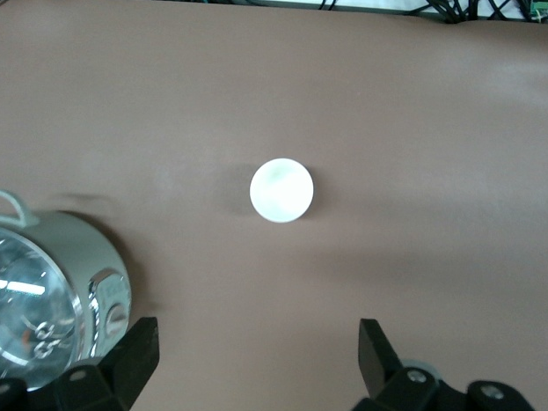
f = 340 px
Query: Is it the case that the spot at [287, 206] lies farther from the camera than the spot at [325, 280]? True or false?
Result: False
Query: What distance is the spot at [381, 200] from the camera at (cm)? Number only.
Result: 49.3
Query: what depth is the kettle at pixel [44, 297] at
Measure in cm. Number only.
Result: 45.6
Query: For this image, determine the depth of the spot at [534, 399]. Measure in cm. Number only.
Result: 49.7
Query: From the camera, how far is the spot at [169, 321] (cm)? Number only.
Result: 51.5
Query: depth from camera for the spot at [418, 257]
Measure in cm. Number only.
Result: 49.4
